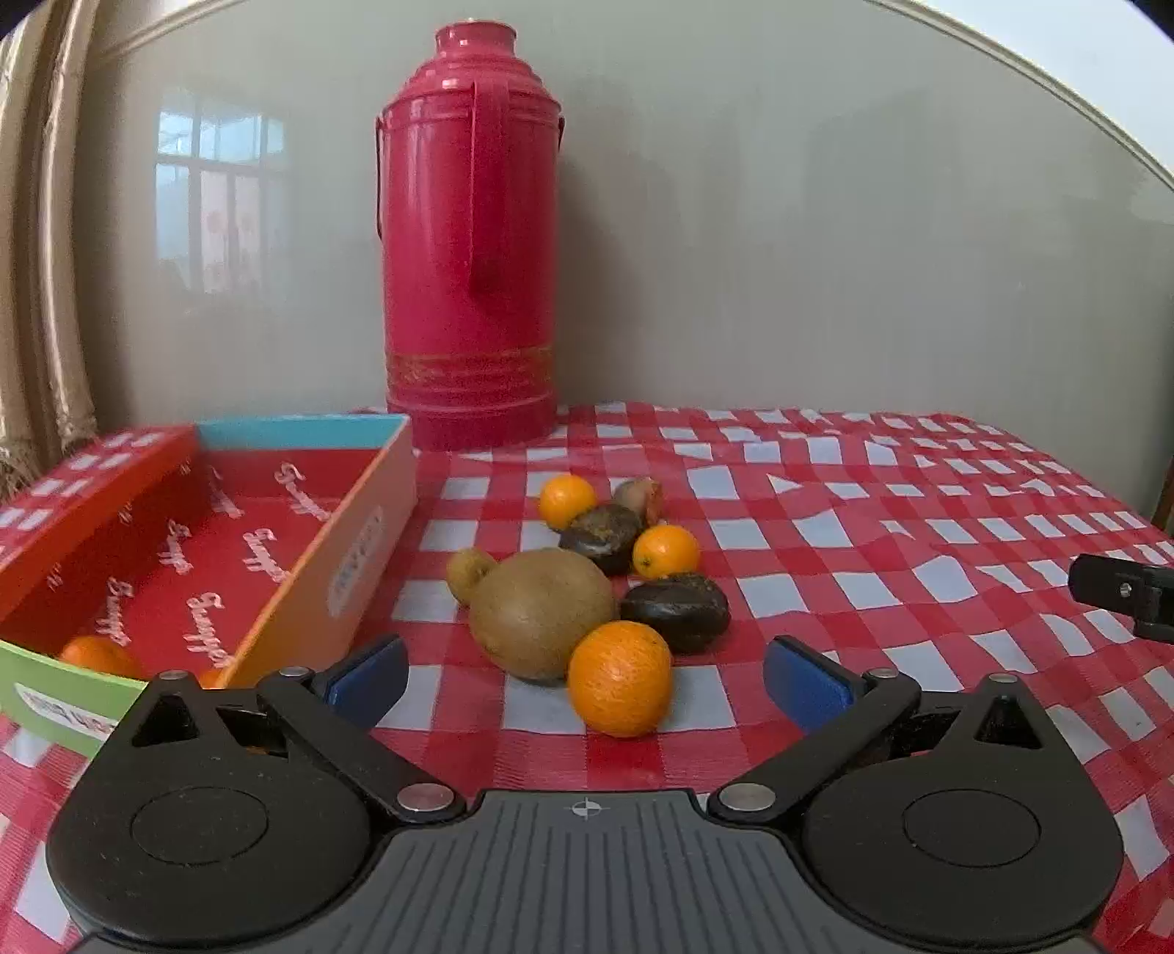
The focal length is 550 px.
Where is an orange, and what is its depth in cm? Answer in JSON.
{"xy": [621, 667], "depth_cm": 17.3}
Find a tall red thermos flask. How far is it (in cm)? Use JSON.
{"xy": [467, 144], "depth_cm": 31.9}
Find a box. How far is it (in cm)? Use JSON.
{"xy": [230, 551], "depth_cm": 27.3}
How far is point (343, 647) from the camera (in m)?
0.206
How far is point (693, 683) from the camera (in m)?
0.208
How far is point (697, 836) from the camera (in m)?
0.054
